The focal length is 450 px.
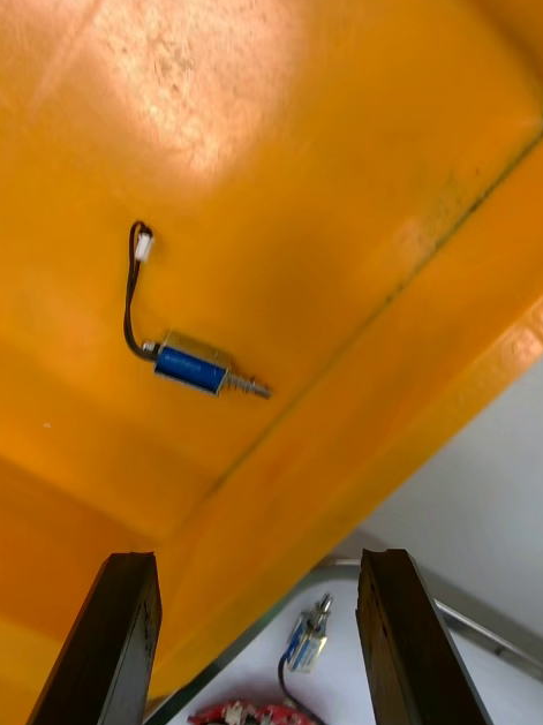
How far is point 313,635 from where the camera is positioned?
251 mm

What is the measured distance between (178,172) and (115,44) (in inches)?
1.81

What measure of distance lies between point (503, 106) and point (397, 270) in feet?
0.232

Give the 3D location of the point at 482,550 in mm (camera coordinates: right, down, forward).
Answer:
(119, 106, 258)

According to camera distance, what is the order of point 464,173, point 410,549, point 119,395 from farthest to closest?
1. point 410,549
2. point 119,395
3. point 464,173

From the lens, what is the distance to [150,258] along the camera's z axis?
0.182 m

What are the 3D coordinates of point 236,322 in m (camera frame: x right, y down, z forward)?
(-0.015, -0.017, 0.195)

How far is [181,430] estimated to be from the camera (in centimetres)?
21.4

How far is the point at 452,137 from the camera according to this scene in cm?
17.1

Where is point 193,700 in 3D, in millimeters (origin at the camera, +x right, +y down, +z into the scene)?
(-49, 213, 286)

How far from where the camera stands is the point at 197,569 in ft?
0.648

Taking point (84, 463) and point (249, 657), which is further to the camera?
point (249, 657)

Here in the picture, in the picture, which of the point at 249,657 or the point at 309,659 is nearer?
the point at 309,659

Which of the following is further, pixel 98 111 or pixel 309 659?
pixel 309 659

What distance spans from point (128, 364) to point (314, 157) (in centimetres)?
11.6

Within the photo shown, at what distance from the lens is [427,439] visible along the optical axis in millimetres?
144

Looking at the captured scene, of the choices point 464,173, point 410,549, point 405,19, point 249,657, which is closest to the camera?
point 405,19

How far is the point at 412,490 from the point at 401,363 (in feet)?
0.335

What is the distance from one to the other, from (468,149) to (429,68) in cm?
3.3

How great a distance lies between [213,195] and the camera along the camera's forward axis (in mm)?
174

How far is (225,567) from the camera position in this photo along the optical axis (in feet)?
0.591

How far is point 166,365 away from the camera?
0.183 m
